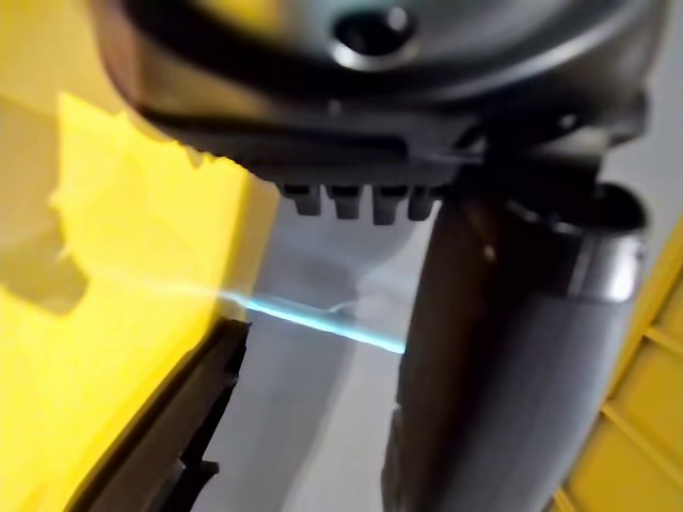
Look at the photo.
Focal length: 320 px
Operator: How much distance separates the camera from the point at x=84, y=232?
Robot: The point at x=84, y=232 lies at roughly 124 millimetres from the camera.
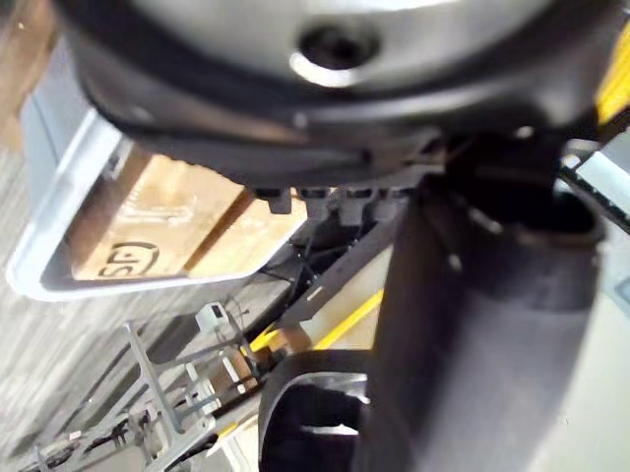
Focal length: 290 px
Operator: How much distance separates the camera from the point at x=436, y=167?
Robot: The point at x=436, y=167 lies at roughly 59 millimetres from the camera.
